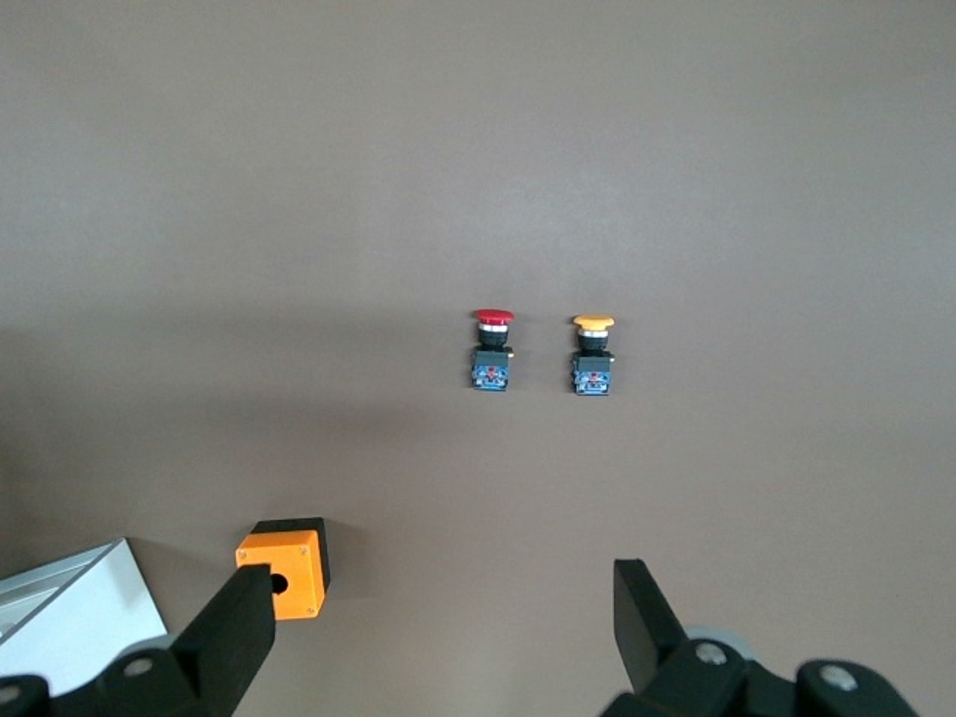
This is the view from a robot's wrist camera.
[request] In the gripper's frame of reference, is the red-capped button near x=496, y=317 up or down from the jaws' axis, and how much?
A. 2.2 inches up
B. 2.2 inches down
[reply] A
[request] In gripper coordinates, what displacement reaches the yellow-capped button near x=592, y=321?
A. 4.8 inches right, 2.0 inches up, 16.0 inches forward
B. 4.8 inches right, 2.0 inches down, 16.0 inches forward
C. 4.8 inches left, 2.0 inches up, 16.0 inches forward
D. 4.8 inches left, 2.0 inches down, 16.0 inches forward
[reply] A
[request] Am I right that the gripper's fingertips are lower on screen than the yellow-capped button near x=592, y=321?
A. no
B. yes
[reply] B
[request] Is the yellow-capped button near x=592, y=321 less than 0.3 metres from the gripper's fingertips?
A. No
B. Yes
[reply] A
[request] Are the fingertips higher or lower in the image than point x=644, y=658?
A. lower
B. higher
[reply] B
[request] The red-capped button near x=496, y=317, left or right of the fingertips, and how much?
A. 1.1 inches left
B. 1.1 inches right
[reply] B
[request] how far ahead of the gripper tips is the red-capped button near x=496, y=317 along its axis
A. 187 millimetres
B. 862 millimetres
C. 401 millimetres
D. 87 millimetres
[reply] C
